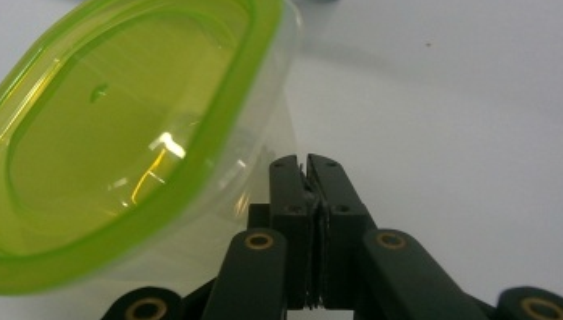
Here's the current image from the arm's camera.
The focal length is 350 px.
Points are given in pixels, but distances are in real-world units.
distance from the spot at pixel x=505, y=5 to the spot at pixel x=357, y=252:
18 cm
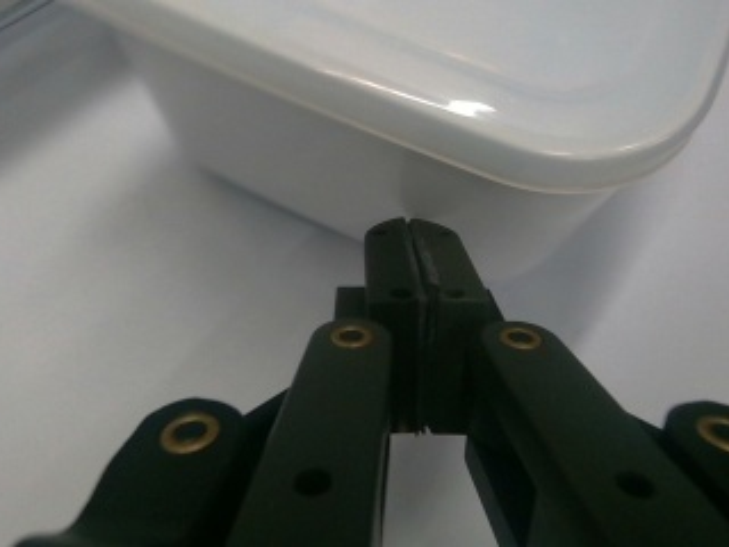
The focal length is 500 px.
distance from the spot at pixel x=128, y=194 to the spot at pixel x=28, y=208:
3 cm
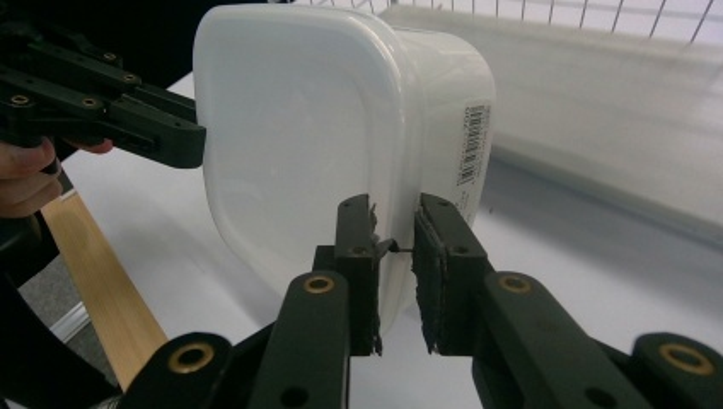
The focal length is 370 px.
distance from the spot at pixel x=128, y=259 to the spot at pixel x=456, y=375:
27 cm
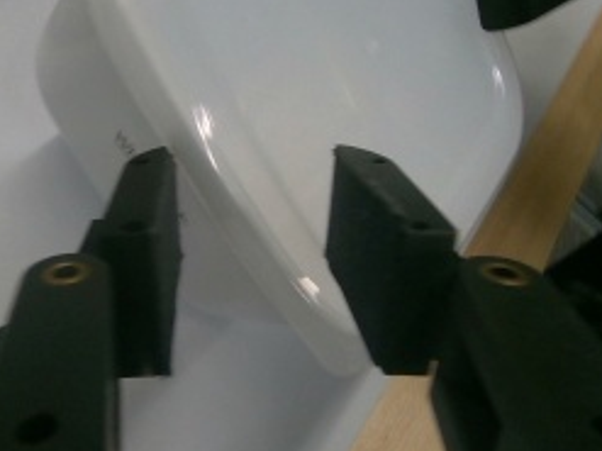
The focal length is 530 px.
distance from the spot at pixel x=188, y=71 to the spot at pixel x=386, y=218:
5 cm
